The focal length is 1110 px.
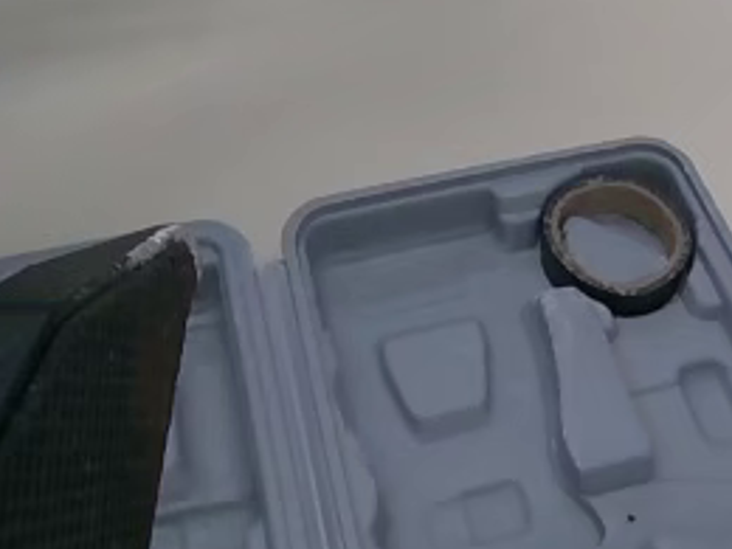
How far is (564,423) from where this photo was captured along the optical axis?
10.56 inches

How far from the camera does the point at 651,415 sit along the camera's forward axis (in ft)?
0.89

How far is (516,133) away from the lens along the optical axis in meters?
0.35

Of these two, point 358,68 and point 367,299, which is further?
point 358,68

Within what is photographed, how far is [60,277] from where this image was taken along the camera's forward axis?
8.3 centimetres

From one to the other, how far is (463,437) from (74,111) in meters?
0.18

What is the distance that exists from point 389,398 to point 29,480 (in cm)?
21.7

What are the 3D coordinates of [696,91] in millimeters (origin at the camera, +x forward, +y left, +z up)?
(353, -109, 60)

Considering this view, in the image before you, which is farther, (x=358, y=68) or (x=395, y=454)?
(x=358, y=68)

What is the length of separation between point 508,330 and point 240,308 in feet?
0.23

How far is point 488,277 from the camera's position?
0.30 m

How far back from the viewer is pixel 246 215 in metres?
0.33

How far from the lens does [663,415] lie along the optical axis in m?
0.27

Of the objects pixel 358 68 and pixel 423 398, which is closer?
pixel 423 398

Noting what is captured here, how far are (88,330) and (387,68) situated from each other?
29.9cm

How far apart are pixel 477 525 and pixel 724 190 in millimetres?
134

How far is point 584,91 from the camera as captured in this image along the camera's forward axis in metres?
0.35

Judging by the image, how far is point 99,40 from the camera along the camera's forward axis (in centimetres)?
38.6

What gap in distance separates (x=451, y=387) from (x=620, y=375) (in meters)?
0.04

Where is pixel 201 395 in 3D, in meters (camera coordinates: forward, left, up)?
(0.287, 0.041, -0.030)

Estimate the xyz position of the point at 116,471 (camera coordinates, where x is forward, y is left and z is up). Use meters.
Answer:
(0.084, 0.018, -0.014)
